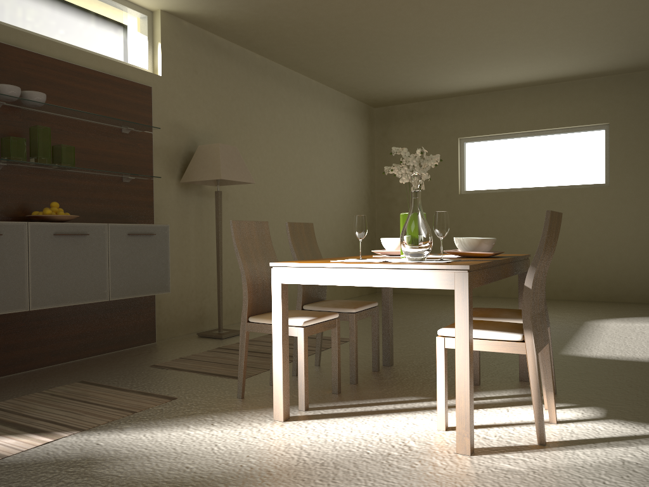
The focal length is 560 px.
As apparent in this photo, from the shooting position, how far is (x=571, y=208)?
7.67 meters

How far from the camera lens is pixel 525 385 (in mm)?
3397

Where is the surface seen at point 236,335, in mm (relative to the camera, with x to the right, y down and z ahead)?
(-825, 861, 5281)

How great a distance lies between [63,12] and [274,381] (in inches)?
135

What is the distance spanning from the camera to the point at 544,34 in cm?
586

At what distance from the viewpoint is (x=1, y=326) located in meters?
3.78

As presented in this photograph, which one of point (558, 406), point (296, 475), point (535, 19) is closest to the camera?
point (296, 475)

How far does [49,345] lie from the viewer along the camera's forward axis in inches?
161

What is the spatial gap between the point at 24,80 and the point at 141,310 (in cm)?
200

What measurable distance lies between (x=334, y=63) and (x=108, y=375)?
14.9 ft

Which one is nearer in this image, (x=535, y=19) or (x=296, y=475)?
(x=296, y=475)

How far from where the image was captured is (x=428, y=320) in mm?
6075

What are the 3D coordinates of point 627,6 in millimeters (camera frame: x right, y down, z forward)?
(2786, -2175, 5164)

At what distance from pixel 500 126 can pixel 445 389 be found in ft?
20.7

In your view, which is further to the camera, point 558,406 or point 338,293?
point 338,293

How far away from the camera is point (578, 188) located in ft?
25.0

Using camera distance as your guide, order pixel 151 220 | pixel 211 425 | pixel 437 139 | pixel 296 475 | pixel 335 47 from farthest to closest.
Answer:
pixel 437 139
pixel 335 47
pixel 151 220
pixel 211 425
pixel 296 475

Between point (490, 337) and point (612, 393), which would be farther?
point (612, 393)

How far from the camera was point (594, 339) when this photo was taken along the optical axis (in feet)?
15.9

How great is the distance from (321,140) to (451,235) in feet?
8.23

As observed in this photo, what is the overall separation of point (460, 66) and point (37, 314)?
5435 millimetres

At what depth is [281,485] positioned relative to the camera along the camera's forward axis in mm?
2075

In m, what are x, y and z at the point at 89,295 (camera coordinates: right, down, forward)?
(-1.66, 0.37, 3.98)
